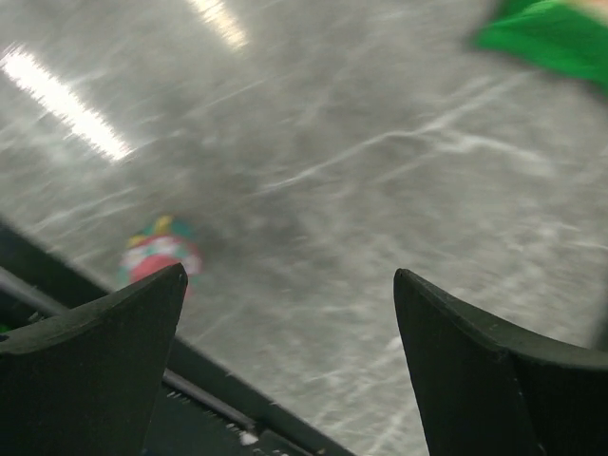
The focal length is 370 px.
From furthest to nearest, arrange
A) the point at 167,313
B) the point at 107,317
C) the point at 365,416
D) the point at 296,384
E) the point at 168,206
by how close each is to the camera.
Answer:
the point at 365,416 → the point at 296,384 → the point at 168,206 → the point at 167,313 → the point at 107,317

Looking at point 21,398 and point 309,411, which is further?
point 309,411

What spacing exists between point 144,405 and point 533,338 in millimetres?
108

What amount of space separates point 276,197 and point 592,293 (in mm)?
373

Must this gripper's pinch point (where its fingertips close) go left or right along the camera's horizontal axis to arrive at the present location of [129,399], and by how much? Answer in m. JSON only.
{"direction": "left", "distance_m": 0.042}

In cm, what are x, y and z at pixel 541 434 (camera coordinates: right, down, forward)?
(4.0, 3.4, 6.2)

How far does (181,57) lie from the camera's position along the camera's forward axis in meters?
0.210

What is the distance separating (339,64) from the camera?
0.236 m

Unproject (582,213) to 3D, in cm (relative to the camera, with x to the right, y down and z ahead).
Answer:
(26.6, -1.6, 35.0)

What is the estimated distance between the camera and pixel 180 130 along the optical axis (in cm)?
22.4

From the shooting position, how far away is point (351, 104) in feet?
0.812

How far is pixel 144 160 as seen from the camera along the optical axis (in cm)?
22.5

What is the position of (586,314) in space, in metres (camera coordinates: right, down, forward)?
(0.318, 0.095, 0.411)

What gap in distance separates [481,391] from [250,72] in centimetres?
20.7

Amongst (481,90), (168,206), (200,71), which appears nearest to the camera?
(200,71)

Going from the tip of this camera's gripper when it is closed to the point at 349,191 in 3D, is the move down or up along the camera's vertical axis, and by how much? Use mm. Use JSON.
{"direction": "up", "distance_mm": 46}

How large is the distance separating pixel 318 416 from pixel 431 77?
0.306 metres

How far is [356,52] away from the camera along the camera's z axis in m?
0.236

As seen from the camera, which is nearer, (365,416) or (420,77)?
(420,77)

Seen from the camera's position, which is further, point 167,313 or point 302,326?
point 302,326

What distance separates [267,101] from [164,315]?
0.503 feet

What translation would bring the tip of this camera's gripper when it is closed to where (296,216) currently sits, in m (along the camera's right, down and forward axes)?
(0.002, -0.028, 0.117)

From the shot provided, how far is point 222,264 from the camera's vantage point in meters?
0.264

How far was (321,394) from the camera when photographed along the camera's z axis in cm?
34.0

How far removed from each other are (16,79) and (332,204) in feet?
0.649

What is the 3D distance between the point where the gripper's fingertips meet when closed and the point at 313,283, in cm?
14.6

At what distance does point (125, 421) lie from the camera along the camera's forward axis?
10.1 cm
